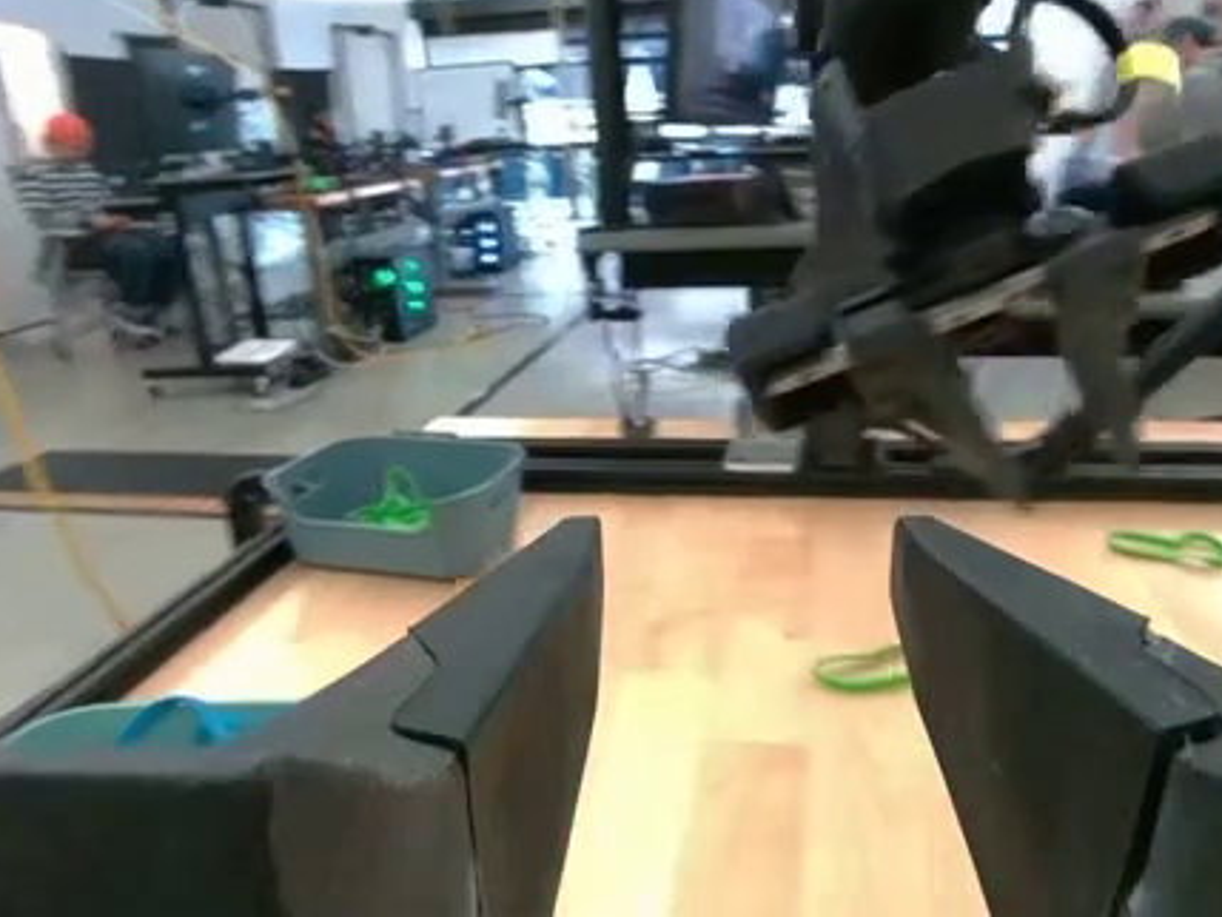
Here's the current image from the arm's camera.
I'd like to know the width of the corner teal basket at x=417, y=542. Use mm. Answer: Roughly 164 millimeters.
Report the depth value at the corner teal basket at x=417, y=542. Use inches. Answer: Roughly 22.2 inches.
